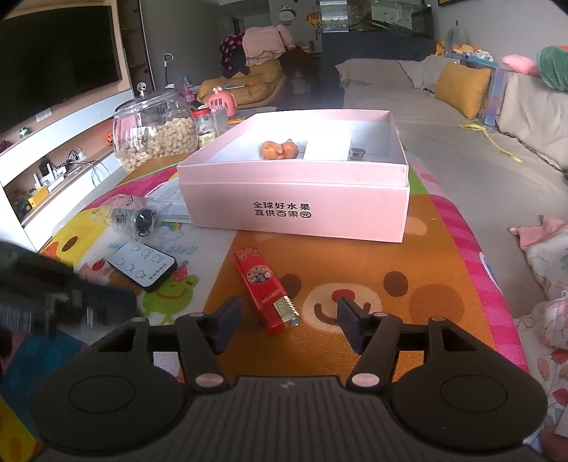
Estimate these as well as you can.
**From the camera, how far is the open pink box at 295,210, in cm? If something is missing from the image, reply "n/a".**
22

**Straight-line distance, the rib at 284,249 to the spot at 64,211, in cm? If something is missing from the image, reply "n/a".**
n/a

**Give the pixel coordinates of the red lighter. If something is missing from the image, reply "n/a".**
265,290

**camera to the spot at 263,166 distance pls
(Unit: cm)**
20

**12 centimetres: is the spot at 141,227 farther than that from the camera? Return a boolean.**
True

